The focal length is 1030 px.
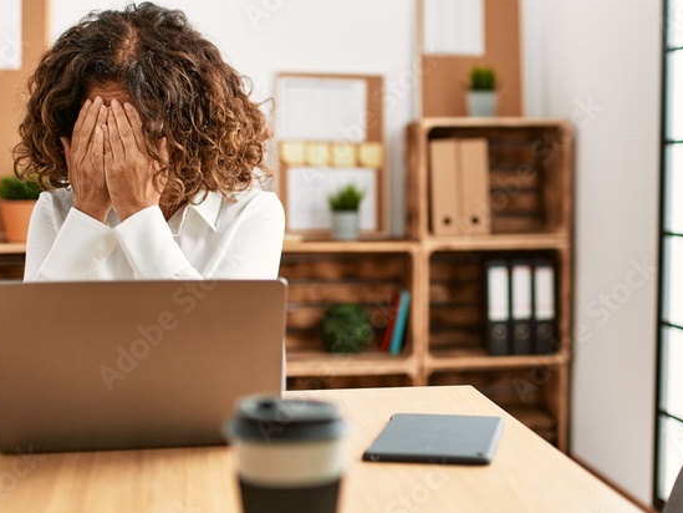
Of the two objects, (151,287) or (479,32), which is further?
(479,32)

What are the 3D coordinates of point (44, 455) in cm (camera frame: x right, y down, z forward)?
(-40, 27, 147)

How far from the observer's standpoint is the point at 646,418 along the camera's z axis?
3.40 meters

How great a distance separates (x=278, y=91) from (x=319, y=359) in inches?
41.0

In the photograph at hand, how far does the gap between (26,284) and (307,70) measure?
284 cm

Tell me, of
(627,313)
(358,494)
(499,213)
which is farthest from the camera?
(499,213)

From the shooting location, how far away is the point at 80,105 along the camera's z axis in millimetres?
2040

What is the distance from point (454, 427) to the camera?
1.53 meters

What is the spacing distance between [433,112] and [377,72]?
272mm

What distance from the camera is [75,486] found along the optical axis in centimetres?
134

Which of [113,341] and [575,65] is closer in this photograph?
[113,341]

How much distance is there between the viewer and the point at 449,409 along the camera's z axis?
5.57 ft

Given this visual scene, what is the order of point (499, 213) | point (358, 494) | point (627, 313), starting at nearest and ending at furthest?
point (358, 494) < point (627, 313) < point (499, 213)

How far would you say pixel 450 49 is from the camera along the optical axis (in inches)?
162

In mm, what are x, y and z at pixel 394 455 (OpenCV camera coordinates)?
(73, 270, 1407)

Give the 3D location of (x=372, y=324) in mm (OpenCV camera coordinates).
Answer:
(126, 272, 4163)

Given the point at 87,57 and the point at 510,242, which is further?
the point at 510,242

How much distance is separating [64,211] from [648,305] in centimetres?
203

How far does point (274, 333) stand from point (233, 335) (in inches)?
2.1

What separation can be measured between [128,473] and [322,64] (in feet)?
9.47

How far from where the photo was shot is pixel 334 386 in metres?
4.04

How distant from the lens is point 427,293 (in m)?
3.87

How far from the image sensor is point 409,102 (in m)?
4.12
